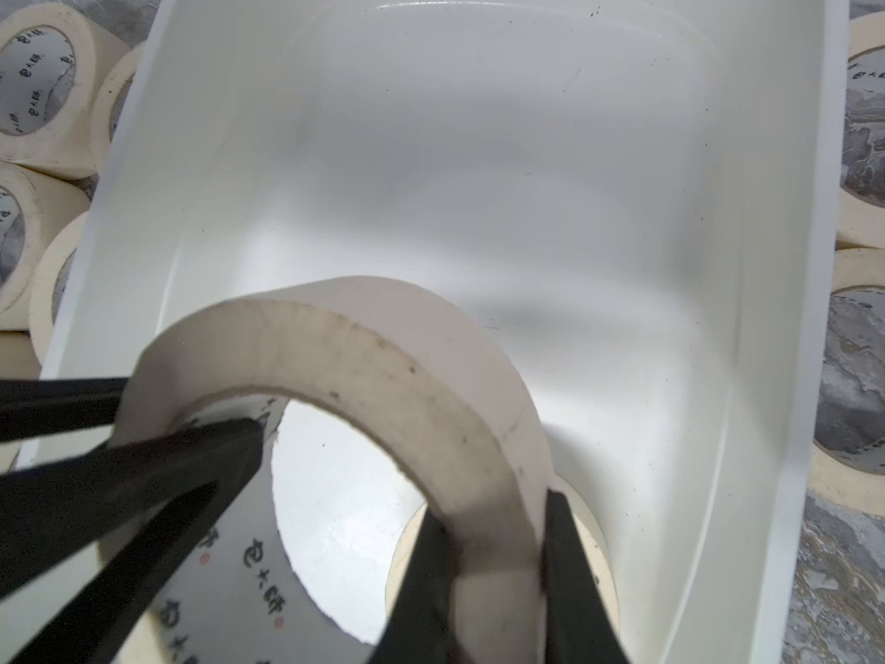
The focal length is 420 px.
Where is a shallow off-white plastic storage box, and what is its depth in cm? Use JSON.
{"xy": [501, 105], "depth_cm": 28.4}
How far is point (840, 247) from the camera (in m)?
0.225
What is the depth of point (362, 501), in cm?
25.7
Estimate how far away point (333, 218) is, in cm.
29.0
